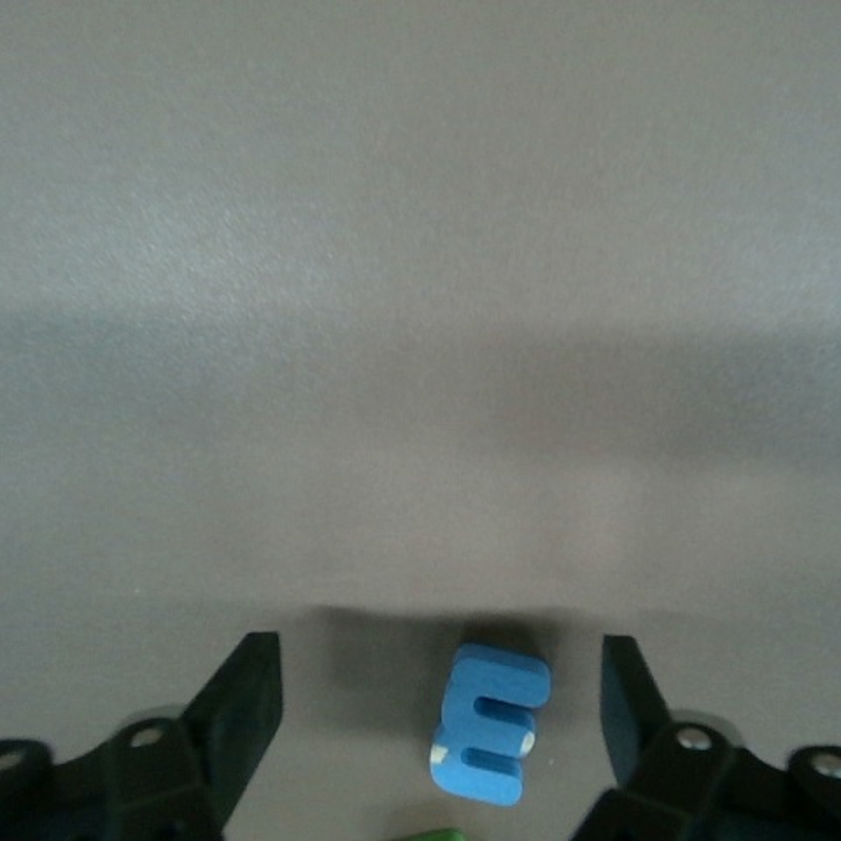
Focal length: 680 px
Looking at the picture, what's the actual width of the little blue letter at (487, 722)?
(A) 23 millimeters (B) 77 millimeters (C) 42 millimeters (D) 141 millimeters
A
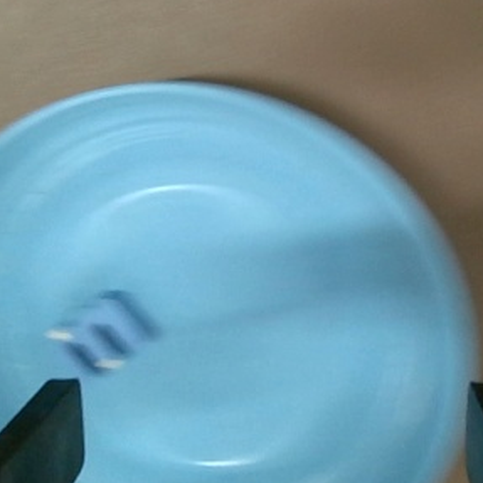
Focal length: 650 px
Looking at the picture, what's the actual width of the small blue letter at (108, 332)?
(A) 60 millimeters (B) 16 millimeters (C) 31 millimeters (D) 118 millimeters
C
